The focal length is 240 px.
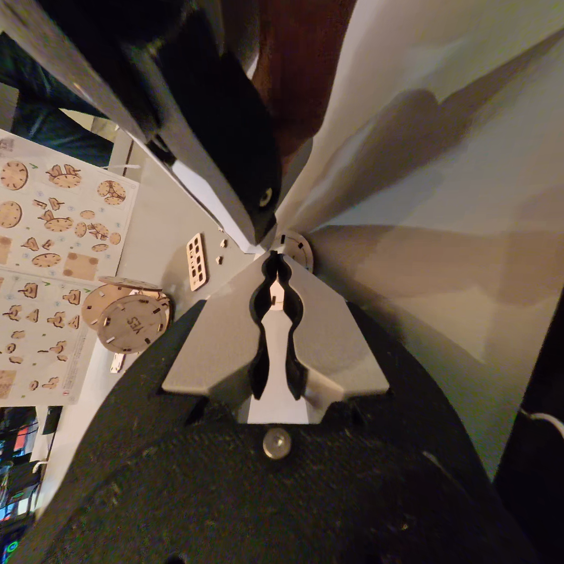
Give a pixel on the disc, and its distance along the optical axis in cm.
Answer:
[297, 247], 14.9 cm

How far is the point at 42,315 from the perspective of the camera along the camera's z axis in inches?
13.38

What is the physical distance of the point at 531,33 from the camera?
92mm

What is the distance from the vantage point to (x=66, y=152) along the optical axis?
108.9 cm

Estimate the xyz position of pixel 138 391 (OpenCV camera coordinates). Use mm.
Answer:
(-39, 29, 64)

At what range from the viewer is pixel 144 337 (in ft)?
0.705

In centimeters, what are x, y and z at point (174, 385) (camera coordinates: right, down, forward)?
(-3.0, 2.9, 6.5)

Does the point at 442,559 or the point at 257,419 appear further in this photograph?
the point at 257,419

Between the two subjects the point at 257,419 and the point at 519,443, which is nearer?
the point at 519,443

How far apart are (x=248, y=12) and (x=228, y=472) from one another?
97mm

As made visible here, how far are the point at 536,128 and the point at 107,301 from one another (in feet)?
1.052

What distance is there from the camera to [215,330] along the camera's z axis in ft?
0.271

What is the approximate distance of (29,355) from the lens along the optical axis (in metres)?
0.329

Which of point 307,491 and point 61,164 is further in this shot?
point 61,164

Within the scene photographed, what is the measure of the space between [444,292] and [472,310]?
11 millimetres

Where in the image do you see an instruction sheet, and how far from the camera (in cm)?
(61, 244), 34.8 cm

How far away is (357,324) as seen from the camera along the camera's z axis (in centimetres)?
8.6

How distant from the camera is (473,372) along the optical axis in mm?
88

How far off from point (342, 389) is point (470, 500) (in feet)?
0.098
